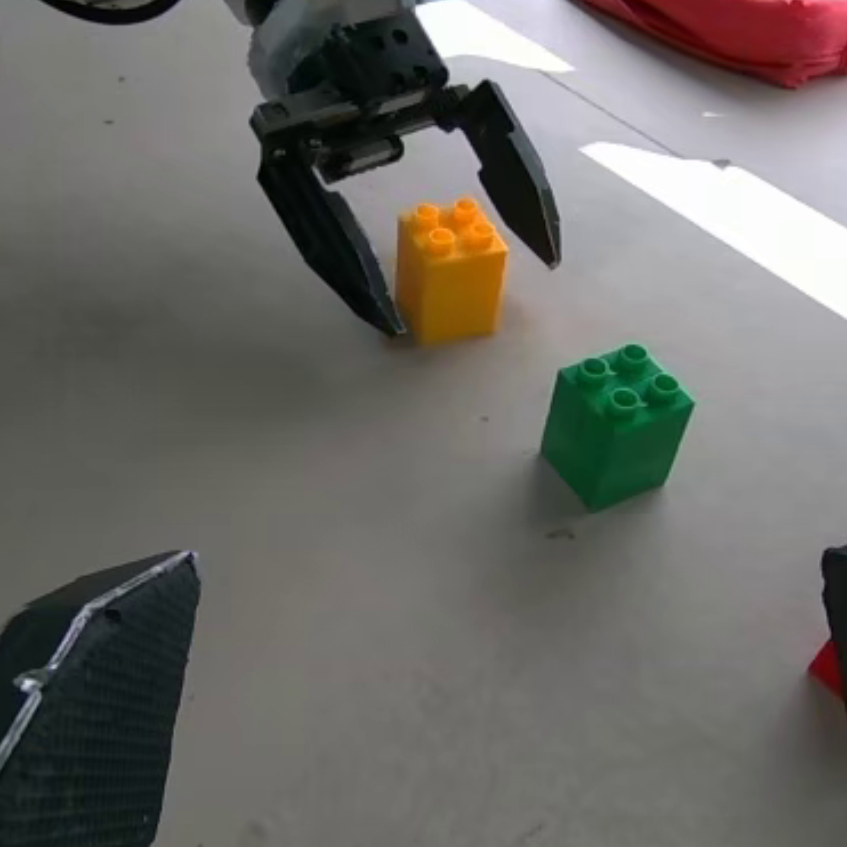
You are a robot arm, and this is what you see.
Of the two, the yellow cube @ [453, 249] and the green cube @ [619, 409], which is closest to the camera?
The green cube.
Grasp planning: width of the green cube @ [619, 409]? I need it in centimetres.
4.5 centimetres.
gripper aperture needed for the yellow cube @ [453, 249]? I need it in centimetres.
3.7 centimetres.
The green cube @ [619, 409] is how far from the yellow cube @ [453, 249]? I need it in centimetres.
8.6 centimetres.
